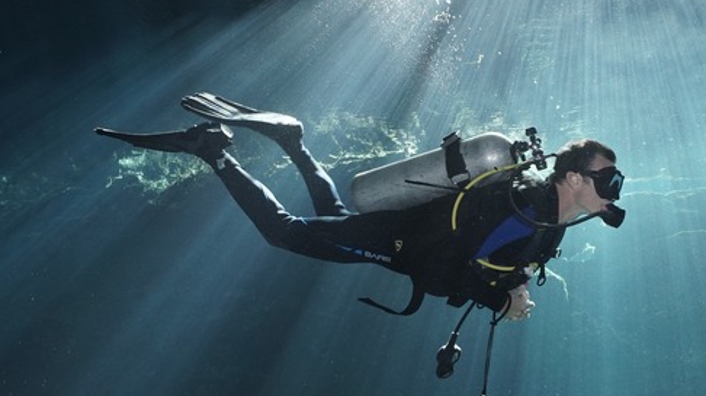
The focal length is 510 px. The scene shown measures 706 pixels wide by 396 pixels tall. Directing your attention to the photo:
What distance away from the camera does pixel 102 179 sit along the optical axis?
75.0ft

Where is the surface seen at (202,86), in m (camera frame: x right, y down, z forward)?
(-4.27, -3.26, 16.11)

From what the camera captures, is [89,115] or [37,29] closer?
[37,29]

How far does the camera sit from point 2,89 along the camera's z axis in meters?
14.4

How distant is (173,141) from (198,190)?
50.7 ft

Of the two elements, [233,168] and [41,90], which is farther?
[41,90]

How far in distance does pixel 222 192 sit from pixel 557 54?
525 inches

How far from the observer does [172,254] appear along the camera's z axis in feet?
66.7

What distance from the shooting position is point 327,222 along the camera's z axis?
5057 millimetres

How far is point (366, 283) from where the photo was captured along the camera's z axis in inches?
762

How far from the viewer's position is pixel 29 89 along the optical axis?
14.7m

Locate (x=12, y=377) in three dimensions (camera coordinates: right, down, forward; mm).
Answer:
(-11445, 6231, 19462)

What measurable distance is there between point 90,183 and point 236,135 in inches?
312

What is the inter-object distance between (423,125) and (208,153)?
1693 cm

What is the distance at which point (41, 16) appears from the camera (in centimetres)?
1175

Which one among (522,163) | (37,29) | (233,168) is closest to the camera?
(522,163)

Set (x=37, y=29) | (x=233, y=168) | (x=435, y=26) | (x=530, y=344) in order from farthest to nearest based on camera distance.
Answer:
(x=530, y=344) > (x=435, y=26) > (x=37, y=29) > (x=233, y=168)

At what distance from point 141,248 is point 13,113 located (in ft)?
21.0

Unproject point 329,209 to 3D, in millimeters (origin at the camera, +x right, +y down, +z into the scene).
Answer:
(-223, 133, 5582)

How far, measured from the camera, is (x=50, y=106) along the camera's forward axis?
52.7 ft

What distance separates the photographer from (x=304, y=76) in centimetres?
1648

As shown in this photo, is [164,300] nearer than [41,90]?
No

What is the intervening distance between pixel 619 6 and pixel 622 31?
169 cm
